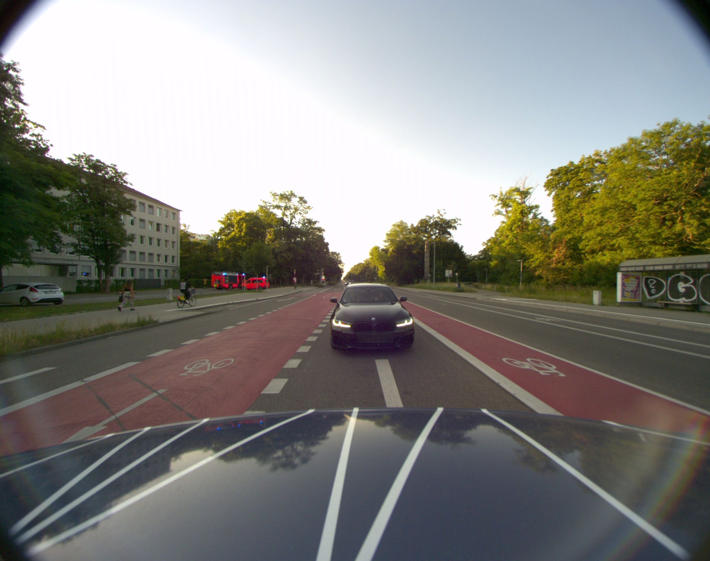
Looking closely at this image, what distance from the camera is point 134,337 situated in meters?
8.20

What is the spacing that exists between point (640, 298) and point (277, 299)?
28.2m

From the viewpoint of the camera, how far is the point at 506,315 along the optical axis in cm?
1266

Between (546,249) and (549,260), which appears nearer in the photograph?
(549,260)

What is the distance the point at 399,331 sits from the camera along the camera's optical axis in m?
5.16

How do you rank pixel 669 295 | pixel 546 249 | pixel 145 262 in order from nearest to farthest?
pixel 669 295
pixel 546 249
pixel 145 262

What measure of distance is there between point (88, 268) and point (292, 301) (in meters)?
41.8

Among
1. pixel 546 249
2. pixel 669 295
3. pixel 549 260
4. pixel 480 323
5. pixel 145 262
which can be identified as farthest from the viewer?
pixel 145 262

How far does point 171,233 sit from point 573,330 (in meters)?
67.9

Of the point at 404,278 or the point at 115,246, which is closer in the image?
the point at 115,246

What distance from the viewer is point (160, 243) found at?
172 feet

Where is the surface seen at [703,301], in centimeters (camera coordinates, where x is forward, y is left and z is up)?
(1313, -1829, -98)

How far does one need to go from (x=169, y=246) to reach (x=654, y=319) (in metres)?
69.7

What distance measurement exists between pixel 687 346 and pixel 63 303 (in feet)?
99.2

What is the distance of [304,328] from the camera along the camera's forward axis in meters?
8.79

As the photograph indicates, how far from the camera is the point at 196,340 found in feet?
24.7

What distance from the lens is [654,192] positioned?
21556mm

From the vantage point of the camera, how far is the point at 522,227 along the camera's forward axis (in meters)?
46.8

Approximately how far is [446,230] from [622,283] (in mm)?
51926

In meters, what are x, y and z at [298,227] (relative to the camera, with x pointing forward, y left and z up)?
(55.32, 12.83, 12.43)

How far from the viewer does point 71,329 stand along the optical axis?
23.4 ft

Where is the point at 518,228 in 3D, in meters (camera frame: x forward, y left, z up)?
(46.29, -30.10, 10.16)
